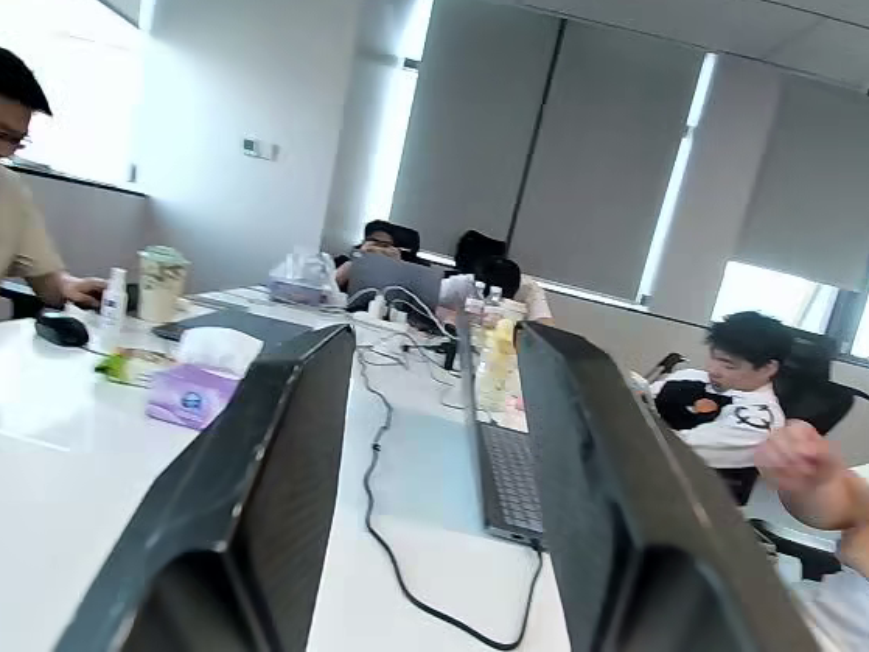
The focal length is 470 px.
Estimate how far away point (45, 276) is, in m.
1.077
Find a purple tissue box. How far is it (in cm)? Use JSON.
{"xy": [188, 394], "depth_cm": 60.7}
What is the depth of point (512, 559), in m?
0.520
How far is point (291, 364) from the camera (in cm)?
7.2
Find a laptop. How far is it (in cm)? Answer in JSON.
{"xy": [502, 453], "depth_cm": 77.9}
